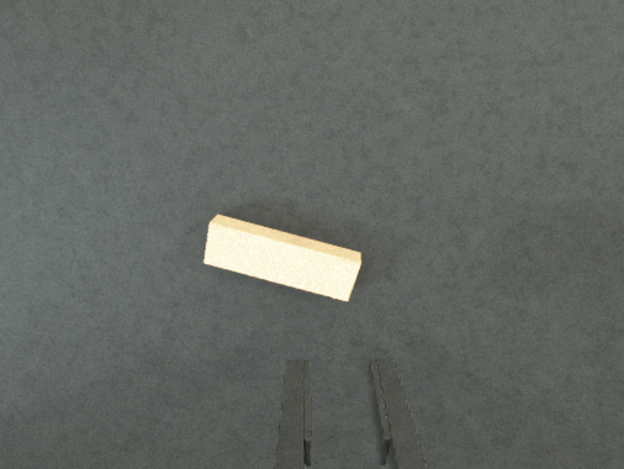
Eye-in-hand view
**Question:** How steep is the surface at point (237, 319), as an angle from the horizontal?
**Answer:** approx. 0°

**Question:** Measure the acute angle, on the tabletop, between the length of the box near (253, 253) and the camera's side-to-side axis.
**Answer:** approx. 14°

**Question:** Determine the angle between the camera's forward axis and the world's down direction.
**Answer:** approx. 23°

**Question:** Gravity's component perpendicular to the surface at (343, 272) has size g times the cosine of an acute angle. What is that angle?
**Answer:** approx. 0°

